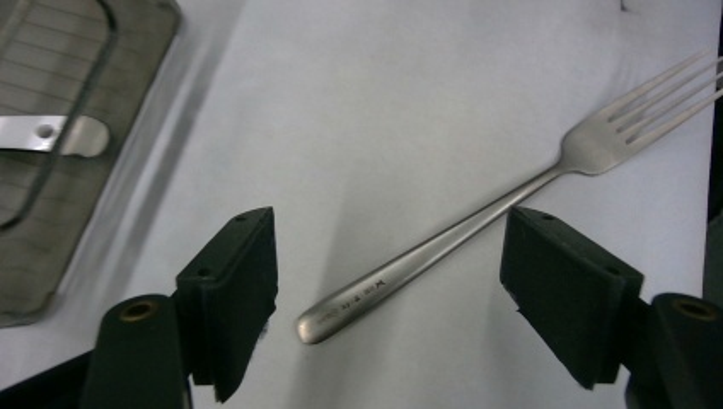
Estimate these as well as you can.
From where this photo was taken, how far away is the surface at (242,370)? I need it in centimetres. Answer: about 7.6 cm
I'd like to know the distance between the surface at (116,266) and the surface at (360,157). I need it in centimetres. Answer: about 10.9 cm
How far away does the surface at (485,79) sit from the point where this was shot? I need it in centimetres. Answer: about 16.8 cm
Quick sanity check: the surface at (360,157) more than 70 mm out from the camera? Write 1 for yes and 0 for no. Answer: 1
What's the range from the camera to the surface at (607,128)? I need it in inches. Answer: about 6.3 in
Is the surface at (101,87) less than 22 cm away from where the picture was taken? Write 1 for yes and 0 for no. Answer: 1
